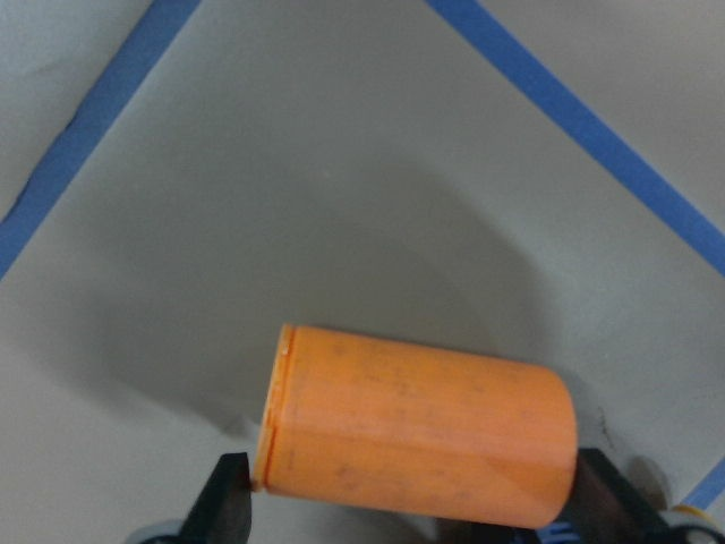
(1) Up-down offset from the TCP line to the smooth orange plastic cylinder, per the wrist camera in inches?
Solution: Up 0.9 inches.
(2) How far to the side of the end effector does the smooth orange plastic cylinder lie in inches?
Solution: Left 0.4 inches.
